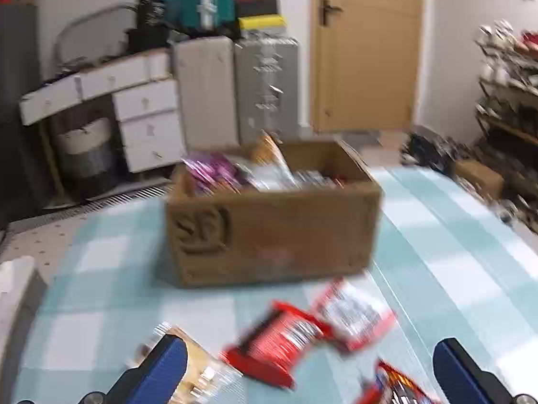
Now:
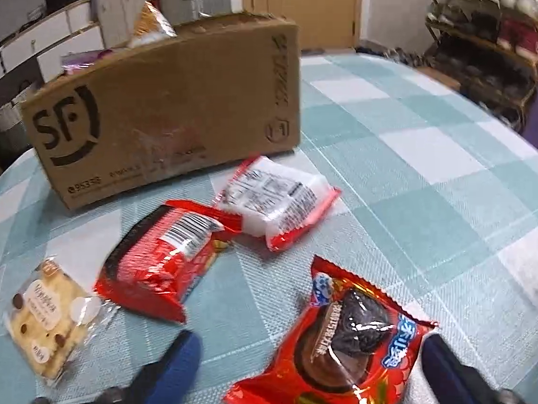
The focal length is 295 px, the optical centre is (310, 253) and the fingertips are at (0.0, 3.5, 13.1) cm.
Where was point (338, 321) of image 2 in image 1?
[389, 397]
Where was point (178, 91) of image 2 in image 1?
[293, 227]
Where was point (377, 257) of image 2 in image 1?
[414, 361]
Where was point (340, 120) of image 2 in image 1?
[399, 246]
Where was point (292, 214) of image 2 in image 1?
[365, 327]
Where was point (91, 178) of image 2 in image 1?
[211, 269]
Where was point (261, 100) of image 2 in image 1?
[349, 239]
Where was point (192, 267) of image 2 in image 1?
[299, 354]
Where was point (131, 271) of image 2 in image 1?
[261, 352]
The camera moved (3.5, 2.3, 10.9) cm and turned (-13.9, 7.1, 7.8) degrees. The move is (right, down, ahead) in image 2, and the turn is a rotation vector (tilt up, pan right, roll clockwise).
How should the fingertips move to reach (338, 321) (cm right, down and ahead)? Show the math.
Same point in image 1: (389, 397)
Lens distortion: too large to triangulate
Depth by eye: about 12.2 cm
Right of the camera = (x - centre x) * depth / focal length = (338 - 310) * 12.2 / 295 = 1.2 cm
Down from the camera = (y - centre y) * depth / focal length = (321 - 253) * 12.2 / 295 = 2.8 cm
Offset = (right, down, depth) - fingertips = (1.2, 2.8, 12.2) - (0.0, 3.5, 13.1) = (1.2, -0.7, -0.9) cm
Between the fingers? yes
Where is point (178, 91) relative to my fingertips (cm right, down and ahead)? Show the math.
Same point in image 1: (293, 227)
Lens distortion: too large to triangulate
Depth by eye: about 16.7 cm
Right of the camera: about -9.1 cm
Down from the camera: about -11.2 cm
Offset = (right, down, depth) - fingertips = (-9.1, -11.2, 16.7) - (0.0, 3.5, 13.1) = (-9.1, -14.7, 3.6) cm
Between the fingers? no
